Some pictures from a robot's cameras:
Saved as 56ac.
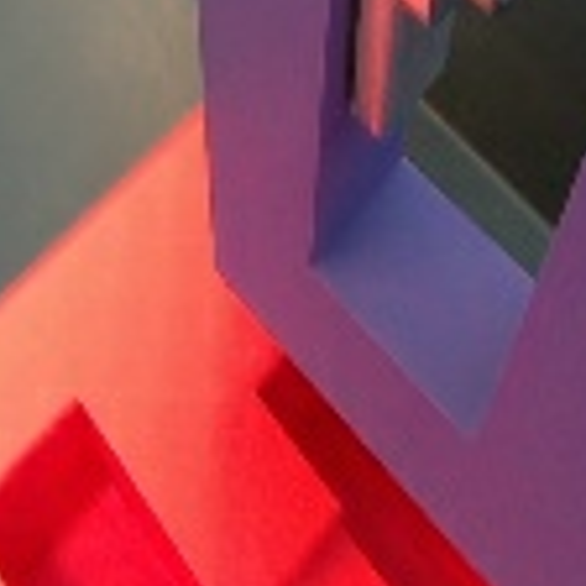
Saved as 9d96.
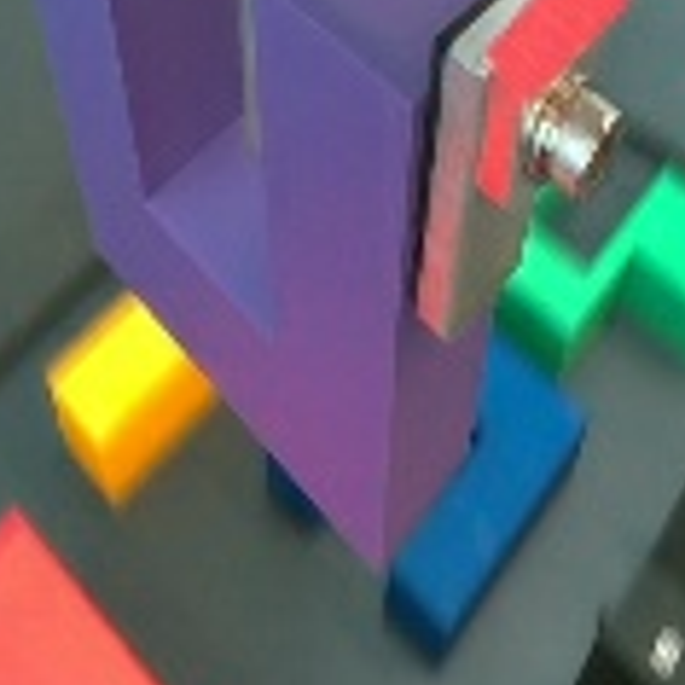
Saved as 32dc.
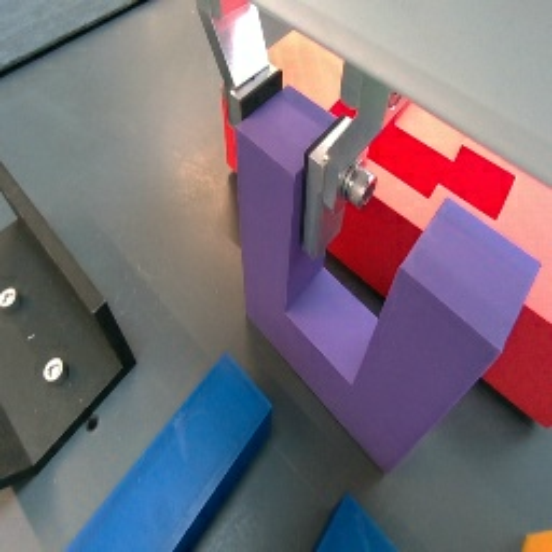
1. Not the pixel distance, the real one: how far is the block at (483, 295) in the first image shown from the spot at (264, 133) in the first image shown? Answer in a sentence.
The spot at (264, 133) in the first image shown lies at a distance from the block at (483, 295) in the first image shown of about 2.1 inches.
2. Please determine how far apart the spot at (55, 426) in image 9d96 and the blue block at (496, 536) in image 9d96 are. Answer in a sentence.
The direct distance between the spot at (55, 426) in image 9d96 and the blue block at (496, 536) in image 9d96 works out to 8.1 inches.
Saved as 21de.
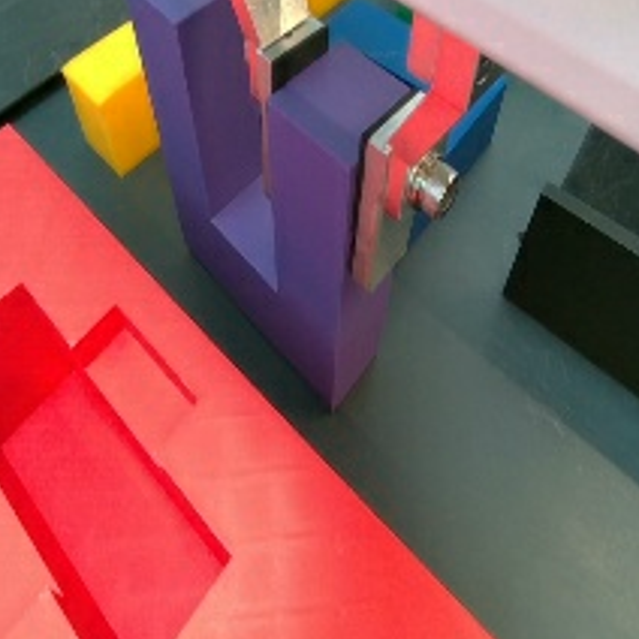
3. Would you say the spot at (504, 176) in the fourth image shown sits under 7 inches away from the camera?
Nope.
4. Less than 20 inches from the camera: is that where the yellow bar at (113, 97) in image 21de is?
Yep.
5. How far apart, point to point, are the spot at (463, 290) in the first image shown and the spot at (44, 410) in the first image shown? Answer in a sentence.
The spot at (44, 410) in the first image shown lies at a distance from the spot at (463, 290) in the first image shown of about 4.3 inches.
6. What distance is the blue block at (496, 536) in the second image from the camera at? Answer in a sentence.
The image puts the blue block at (496, 536) in the second image at a depth of 14.4 inches.
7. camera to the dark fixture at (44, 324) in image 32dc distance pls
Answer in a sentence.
The distance from the camera to the dark fixture at (44, 324) in image 32dc is 7.4 inches.
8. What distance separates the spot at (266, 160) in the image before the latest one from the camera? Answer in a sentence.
The distance between the camera and the spot at (266, 160) in the image before the latest one comes out to 5.0 inches.
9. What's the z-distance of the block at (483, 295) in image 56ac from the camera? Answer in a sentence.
Looking through the camera, the block at (483, 295) in image 56ac is about 6.8 inches away.
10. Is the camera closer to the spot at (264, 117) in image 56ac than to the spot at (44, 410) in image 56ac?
Yep.
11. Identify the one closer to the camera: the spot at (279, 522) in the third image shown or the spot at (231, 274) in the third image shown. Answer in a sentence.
Comparing how far the spot at (279, 522) in the third image shown and the spot at (231, 274) in the third image shown are from the camera, the nearer is the spot at (279, 522) in the third image shown.
